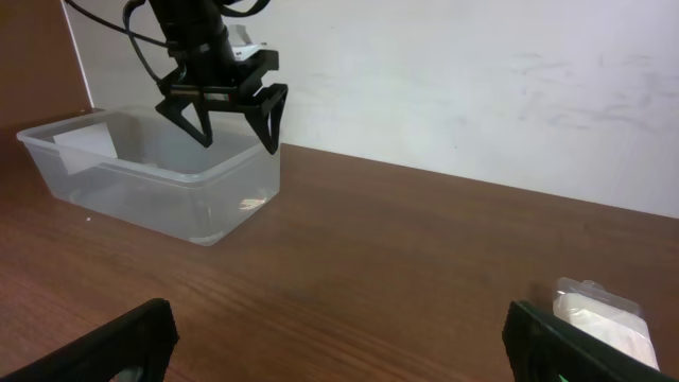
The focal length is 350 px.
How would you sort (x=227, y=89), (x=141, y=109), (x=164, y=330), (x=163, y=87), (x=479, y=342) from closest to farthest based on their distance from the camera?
(x=164, y=330)
(x=479, y=342)
(x=227, y=89)
(x=163, y=87)
(x=141, y=109)

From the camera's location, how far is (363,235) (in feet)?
1.45

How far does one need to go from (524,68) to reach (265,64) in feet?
1.25

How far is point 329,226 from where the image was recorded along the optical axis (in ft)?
1.50

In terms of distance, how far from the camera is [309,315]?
12.63 inches

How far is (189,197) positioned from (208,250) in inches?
2.78

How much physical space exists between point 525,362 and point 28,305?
1.384ft

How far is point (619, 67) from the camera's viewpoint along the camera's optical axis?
459 millimetres

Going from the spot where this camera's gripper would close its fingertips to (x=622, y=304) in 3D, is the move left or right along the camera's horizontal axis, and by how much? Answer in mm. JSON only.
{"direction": "right", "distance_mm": 254}

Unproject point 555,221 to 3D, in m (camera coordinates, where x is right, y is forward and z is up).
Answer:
(0.312, 0.487, -0.045)

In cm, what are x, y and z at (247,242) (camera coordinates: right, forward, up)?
(-10.9, 42.2, -6.5)

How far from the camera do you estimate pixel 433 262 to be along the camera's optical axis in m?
0.40

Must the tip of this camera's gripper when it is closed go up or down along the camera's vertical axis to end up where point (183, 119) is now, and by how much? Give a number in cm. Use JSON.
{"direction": "up", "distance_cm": 11.7}

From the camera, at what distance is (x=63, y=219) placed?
17.99 inches

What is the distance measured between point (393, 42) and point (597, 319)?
0.47 meters

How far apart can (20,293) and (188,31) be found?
1.004ft

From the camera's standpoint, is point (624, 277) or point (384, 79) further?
point (384, 79)

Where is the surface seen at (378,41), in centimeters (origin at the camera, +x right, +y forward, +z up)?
(7.1, 58.1, 25.0)

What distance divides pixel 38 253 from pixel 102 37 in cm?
69.4

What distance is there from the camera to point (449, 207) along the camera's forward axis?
0.51 m

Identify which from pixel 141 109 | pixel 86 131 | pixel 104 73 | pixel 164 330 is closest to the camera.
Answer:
pixel 164 330

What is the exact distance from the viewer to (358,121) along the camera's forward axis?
2.150ft

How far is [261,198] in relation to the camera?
19.35 inches

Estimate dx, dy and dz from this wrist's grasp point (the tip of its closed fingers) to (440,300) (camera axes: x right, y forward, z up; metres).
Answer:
(0.104, 0.247, -0.076)

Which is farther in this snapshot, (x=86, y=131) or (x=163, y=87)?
(x=86, y=131)

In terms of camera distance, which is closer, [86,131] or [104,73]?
[86,131]

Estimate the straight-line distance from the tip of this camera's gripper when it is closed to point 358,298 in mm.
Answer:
259
